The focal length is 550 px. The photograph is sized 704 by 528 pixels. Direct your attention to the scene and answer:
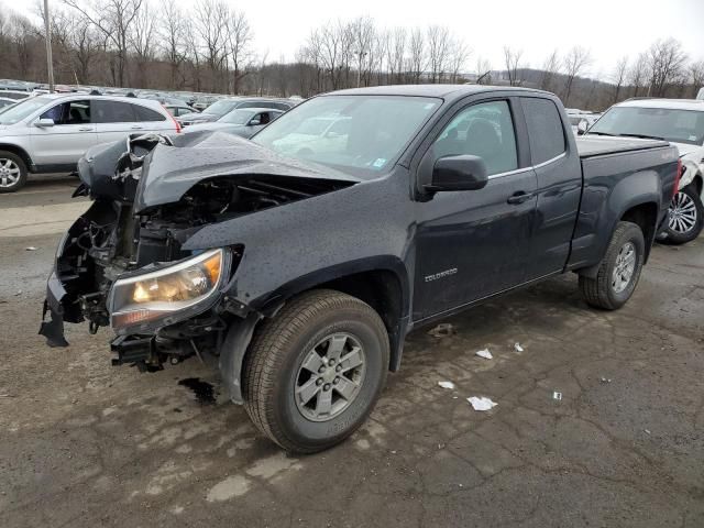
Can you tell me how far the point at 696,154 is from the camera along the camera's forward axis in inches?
299

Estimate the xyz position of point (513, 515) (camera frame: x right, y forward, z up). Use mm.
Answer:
(741, 2508, -1155)

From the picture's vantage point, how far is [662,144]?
5230 mm

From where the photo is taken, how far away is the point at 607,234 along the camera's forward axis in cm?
462

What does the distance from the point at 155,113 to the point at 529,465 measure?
35.0ft

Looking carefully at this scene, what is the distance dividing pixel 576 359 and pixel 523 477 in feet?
5.41

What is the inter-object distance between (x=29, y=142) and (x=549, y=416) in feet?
33.7

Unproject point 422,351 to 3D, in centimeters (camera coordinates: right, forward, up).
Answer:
(54, 413, -66)

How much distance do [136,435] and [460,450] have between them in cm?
176

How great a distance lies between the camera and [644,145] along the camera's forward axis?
16.4 feet

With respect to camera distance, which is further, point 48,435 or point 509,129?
point 509,129

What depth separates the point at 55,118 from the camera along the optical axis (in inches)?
409

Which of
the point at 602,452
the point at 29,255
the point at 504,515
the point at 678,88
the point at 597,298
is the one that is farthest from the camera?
the point at 678,88

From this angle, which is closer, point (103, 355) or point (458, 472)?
point (458, 472)

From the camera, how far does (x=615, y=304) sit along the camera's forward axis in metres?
5.07

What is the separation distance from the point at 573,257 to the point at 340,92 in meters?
2.28

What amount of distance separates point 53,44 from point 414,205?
59.5 metres

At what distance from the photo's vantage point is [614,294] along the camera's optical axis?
5012 mm

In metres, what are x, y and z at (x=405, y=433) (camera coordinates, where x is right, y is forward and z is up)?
(0.30, 3.09, -0.96)

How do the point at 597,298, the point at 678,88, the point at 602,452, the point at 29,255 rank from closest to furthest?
the point at 602,452 → the point at 597,298 → the point at 29,255 → the point at 678,88

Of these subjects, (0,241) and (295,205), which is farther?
(0,241)

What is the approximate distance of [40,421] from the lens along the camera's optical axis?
3057 mm

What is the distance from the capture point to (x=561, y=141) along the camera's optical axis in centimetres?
415
